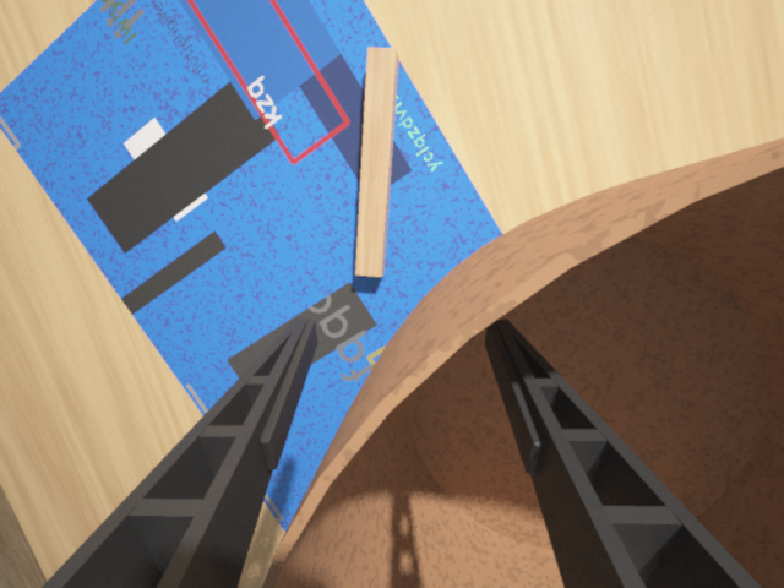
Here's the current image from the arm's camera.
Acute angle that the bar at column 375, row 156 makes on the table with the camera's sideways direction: 86 deg
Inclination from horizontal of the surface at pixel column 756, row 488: 74 deg
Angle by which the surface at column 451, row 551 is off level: 78 deg
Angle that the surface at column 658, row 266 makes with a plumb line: 90 deg
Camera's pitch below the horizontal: 78 deg
